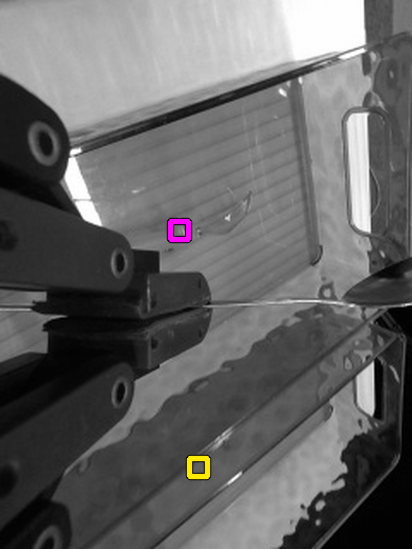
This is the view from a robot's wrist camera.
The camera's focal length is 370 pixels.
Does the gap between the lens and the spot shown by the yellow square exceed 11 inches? no
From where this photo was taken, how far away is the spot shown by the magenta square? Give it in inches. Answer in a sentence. The distance from the camera to the spot shown by the magenta square is 8.5 inches.
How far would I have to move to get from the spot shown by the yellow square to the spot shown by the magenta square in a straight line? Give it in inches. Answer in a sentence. distance from the spot shown by the yellow square to the spot shown by the magenta square is roughly 5.3 inches
